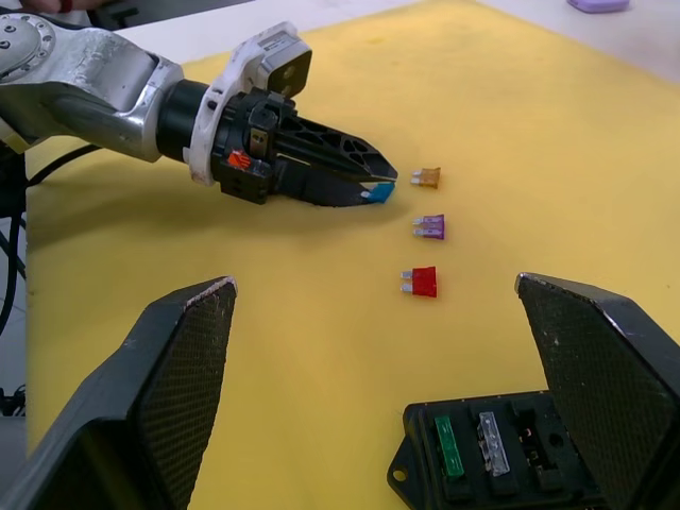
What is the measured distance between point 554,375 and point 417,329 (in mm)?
132

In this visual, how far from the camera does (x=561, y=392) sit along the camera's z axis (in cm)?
8.5

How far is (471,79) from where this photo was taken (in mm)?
406

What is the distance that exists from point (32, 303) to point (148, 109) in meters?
0.134

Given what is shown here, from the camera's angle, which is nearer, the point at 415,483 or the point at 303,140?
the point at 415,483

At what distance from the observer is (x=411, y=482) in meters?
0.165

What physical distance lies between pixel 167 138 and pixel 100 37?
6.7 cm

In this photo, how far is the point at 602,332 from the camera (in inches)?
2.80

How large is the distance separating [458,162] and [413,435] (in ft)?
0.697

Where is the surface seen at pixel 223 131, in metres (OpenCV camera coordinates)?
(-0.069, -0.072, 0.245)

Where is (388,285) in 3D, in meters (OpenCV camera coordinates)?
(0.028, 0.019, 0.240)

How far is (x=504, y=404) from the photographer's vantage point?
16.8 cm

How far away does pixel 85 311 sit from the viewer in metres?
0.236

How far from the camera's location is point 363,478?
17.2cm

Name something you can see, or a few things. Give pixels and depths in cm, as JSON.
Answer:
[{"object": "green fuse", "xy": [448, 444], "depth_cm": 15.9}, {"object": "black fuse box", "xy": [474, 455], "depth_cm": 15.8}]

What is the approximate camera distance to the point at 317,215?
28.0 centimetres

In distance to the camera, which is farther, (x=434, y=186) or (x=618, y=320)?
(x=434, y=186)

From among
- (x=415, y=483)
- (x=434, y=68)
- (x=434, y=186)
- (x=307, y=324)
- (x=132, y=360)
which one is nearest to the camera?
(x=132, y=360)
